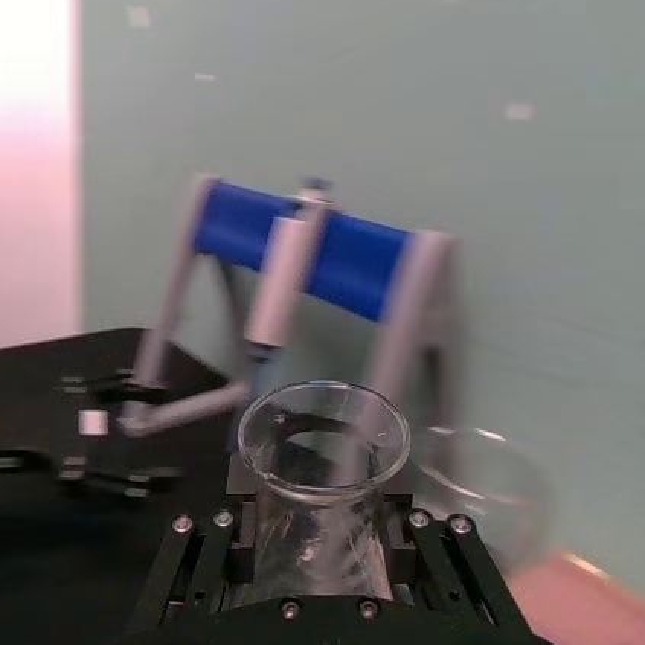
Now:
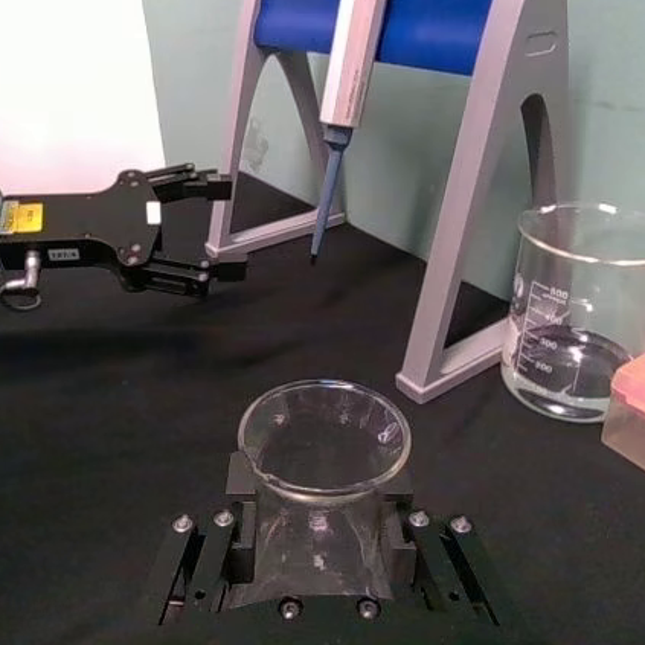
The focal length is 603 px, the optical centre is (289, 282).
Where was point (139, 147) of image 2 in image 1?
[60, 290]
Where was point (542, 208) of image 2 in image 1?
[442, 429]
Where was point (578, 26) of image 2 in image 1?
[469, 282]
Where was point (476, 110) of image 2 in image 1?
[387, 358]
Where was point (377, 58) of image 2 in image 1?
[305, 290]
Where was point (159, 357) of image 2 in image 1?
[76, 551]
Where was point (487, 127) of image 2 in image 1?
[396, 374]
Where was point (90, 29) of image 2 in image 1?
[29, 180]
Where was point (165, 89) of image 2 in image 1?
[95, 241]
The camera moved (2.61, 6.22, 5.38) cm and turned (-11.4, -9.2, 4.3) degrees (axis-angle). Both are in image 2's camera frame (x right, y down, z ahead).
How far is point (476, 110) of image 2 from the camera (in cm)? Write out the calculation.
In image 1: (387, 358)
Lens distortion: small
With the camera's turn undone = (387, 358) rotated by (11.4, 9.2, -4.3) degrees = (491, 226)
Parallax in y = 226 − 110 = 116 px
Pixels from centre = 226 − 282 = -56 px
Depth = (focal length × move down − pixels from centre × move ahead) ÷ parallax = (603 × 6.22 − (-56) × 5.38) ÷ 116 = (3750.66 − (-301.28)) ÷ 116 = 4051.94 ÷ 116 = 34.9 cm
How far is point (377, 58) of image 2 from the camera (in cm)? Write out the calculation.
In image 1: (305, 290)
Lens distortion: small
With the camera's turn undone = (305, 290) rotated by (11.4, 9.2, -4.3) degrees = (401, 163)
Parallax in y = 163 − 58 = 105 px
Pixels from centre = 163 − 282 = -119 px
Depth = (focal length × move down − pixels from centre × move ahead) ÷ parallax = (603 × 6.22 − (-119) × 5.38) ÷ 105 = (3750.66 − (-640.22)) ÷ 105 = 4390.88 ÷ 105 = 41.8 cm
